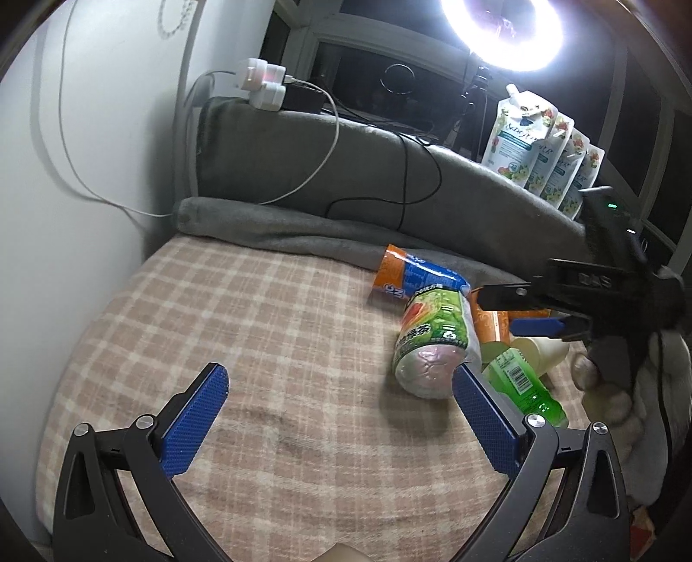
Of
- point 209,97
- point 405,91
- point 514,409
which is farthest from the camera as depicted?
point 405,91

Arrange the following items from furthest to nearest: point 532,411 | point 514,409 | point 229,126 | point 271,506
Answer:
1. point 229,126
2. point 532,411
3. point 271,506
4. point 514,409

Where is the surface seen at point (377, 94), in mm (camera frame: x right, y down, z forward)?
(153, -807, 891)

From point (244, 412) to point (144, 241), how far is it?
13.04 inches

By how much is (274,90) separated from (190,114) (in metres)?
0.150

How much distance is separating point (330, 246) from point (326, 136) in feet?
0.522

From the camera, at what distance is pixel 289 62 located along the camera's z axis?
2.419 feet

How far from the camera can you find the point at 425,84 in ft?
2.734

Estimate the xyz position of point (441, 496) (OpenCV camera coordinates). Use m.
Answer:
(0.086, 0.179, 0.164)

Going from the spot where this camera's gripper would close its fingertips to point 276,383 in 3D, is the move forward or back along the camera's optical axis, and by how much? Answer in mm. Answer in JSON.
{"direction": "forward", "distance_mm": 92}

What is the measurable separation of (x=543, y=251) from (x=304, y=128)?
476 mm

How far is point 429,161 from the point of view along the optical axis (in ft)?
1.105

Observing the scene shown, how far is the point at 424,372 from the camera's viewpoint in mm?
222

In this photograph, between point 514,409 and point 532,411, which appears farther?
point 532,411

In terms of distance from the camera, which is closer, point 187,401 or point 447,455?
point 187,401

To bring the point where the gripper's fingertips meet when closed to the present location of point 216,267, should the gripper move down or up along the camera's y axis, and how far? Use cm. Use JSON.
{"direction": "up", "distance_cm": 6.1}

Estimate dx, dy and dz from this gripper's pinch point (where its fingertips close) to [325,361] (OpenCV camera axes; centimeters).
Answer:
(-1.5, 3.9, 12.6)

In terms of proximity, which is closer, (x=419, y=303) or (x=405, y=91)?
(x=419, y=303)

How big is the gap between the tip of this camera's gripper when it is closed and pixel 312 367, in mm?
127

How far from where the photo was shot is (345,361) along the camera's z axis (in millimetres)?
263

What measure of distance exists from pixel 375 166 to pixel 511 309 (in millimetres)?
280

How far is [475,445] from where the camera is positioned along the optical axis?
0.683 ft

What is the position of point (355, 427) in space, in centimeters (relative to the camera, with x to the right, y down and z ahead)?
(1.2, 12.1, 20.7)

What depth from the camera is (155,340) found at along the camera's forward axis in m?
0.216

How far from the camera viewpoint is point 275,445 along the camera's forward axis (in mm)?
178

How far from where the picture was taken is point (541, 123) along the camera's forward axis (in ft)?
1.143

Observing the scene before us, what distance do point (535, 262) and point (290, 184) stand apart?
471 millimetres
